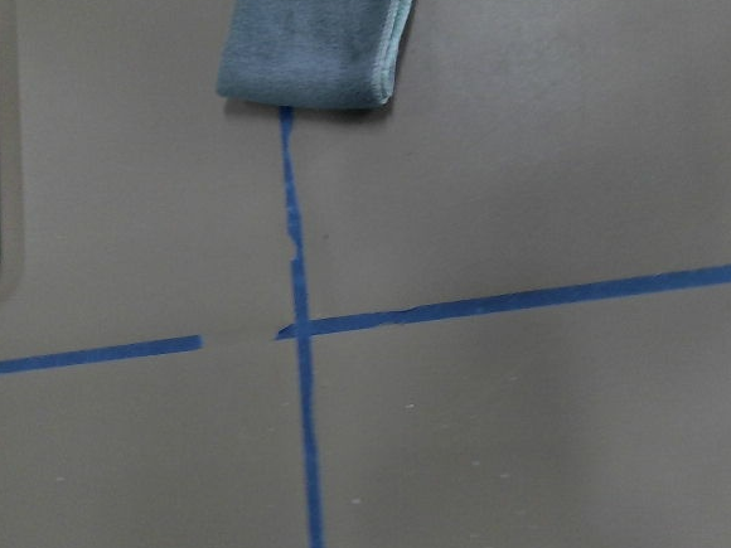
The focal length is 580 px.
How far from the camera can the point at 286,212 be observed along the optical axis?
0.389m

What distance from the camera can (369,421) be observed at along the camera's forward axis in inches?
14.14

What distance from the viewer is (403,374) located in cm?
35.6

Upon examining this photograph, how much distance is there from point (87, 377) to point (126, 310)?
2.19 inches

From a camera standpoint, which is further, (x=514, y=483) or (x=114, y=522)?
(x=114, y=522)

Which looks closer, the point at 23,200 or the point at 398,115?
the point at 398,115

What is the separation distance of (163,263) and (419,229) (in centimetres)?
18.2

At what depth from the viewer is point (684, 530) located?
307 mm

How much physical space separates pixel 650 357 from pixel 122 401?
0.341 meters

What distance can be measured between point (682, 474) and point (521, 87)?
9.47 inches

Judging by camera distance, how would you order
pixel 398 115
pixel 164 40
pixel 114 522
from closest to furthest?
pixel 398 115
pixel 114 522
pixel 164 40

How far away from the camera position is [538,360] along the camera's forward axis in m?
0.336

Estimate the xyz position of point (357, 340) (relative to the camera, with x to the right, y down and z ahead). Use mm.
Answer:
(-5, 42, 367)

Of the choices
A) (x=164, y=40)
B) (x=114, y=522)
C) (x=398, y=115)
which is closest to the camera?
(x=398, y=115)

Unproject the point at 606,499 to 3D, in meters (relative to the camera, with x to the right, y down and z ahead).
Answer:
(0.134, 0.126, 0.319)

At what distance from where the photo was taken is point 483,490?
0.337m

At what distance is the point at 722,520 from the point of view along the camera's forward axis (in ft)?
0.993

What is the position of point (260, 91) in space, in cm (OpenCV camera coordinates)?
(-6.9, -11.9, 38.4)

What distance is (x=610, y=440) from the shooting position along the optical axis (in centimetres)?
32.2

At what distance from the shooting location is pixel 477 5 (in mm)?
369

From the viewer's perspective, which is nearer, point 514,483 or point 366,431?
point 514,483

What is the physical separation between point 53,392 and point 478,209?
325 millimetres

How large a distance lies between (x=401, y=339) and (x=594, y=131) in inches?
6.65
